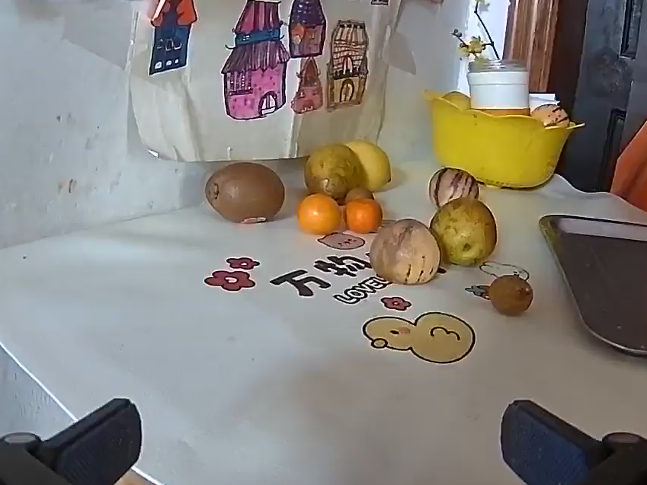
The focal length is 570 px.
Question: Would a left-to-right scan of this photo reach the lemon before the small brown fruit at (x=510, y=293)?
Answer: yes

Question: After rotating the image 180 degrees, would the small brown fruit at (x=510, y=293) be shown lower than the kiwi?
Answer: no

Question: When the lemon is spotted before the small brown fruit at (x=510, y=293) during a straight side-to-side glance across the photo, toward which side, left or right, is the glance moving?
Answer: right

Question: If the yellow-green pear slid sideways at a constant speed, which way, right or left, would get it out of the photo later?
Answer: left

